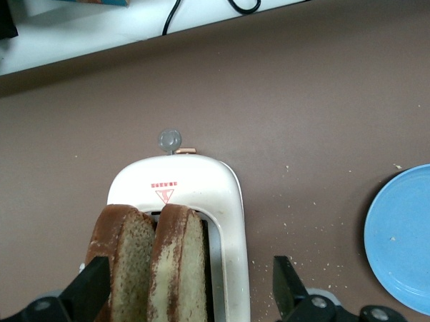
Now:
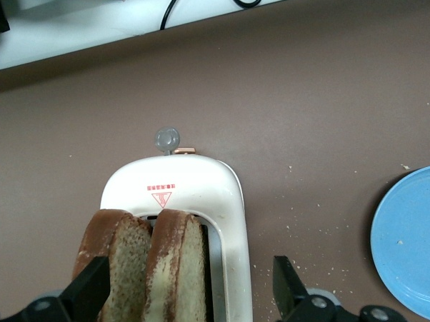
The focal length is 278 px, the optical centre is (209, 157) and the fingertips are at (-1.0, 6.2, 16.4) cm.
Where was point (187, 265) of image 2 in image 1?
[188, 255]
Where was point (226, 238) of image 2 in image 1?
[225, 232]
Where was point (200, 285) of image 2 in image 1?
[200, 276]
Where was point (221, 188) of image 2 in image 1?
[221, 186]
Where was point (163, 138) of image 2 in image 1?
[166, 139]
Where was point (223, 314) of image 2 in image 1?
[222, 306]
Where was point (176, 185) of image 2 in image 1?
[178, 183]
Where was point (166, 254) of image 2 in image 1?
[169, 243]
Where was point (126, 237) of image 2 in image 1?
[133, 229]
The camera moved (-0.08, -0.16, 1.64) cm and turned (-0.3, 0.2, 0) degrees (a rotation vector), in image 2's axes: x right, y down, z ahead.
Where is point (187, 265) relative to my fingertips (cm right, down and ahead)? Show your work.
Same point in image 1: (188, 255)
Lens distortion: small
Corrected for the turn = (188, 255) rotated by (0.3, -0.2, 0) degrees = (187, 253)
Parallax in y = 253 − 265 = -12 px
Pixels from centre = 253 − 157 = 96 px
Depth = (focal length × move down − pixels from centre × move ahead) / parallax = (278 × (-0.16) − 96 × 1.64) / (-12) = (-44.48 − 157.44) / (-12) = -201.92 / (-12) = 16.8 cm
Right of the camera = (x − centre x) × depth / focal length = (187 − 209) × 16.8 / 278 = -1.3 cm
Down from the camera = (y − centre y) × depth / focal length = (265 − 157) × 16.8 / 278 = 6.5 cm
From the fingertips = (right, down, depth) − fingertips = (-1.3, 6.5, 16.8) − (-1.0, 6.2, 16.4) = (-0.3, 0.3, 0.4) cm
If I closed now, would that point be between the fingertips? yes
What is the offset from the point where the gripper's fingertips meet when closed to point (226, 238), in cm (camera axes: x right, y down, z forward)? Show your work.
Same point in image 1: (225, 232)
Lens distortion: small
Corrected for the turn = (225, 232) rotated by (0.3, -0.2, 0) degrees = (224, 230)
Parallax in y = 230 − 238 = -8 px, too small to triangulate
Depth by eye ≈ 22.8 cm
Right of the camera = (x − centre x) × depth / focal length = (226 − 209) × 22.8 / 278 = 1.4 cm
Down from the camera = (y − centre y) × depth / focal length = (238 − 157) × 22.8 / 278 = 6.6 cm
From the fingertips = (right, down, depth) − fingertips = (1.4, 6.6, 22.8) − (-1.0, 6.2, 16.4) = (2.4, 0.4, 6.4) cm
If I closed now, would that point be between the fingertips? no
